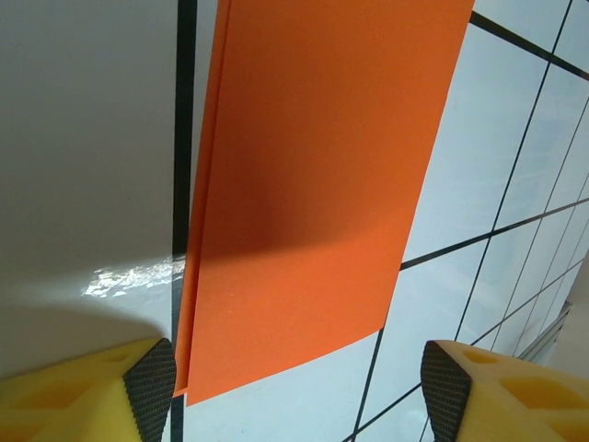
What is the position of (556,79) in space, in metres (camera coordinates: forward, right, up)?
(0.204, 0.150, 0.081)

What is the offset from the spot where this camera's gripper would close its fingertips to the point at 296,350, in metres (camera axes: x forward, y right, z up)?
(0.038, 0.000, -0.012)

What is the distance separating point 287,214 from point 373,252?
5.1 centimetres

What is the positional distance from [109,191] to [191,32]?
35 millimetres

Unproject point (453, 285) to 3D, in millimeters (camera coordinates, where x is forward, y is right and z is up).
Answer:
(211, 94, -37)

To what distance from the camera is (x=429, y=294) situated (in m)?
0.193

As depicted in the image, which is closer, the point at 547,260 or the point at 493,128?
the point at 493,128

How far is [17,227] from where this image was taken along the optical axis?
0.064 meters

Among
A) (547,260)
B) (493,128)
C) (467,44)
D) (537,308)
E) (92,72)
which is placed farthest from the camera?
(537,308)

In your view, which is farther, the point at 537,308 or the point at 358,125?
the point at 537,308

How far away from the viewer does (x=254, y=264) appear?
0.103 meters

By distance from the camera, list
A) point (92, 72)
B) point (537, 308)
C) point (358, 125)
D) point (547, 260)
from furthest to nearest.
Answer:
point (537, 308)
point (547, 260)
point (358, 125)
point (92, 72)

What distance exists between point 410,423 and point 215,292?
0.220m

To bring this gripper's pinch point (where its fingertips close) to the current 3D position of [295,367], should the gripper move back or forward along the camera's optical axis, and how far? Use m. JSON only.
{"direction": "forward", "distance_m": 0.041}

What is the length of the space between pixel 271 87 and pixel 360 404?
16.4 centimetres

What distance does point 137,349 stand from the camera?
83mm

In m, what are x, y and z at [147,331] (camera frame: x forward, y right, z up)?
(0.089, -0.036, -0.026)

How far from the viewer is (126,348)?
0.084 m

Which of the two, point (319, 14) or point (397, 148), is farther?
point (397, 148)

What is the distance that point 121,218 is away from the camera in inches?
2.96

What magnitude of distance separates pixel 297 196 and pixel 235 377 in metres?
0.060

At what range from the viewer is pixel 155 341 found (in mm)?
88

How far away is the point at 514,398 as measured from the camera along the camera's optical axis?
70 mm

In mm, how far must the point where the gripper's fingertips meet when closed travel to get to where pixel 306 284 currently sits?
32

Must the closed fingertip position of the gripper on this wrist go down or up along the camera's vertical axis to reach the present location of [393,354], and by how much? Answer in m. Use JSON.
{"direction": "down", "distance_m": 0.035}

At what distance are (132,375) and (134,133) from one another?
49 millimetres

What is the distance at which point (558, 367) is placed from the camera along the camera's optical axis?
62.1cm
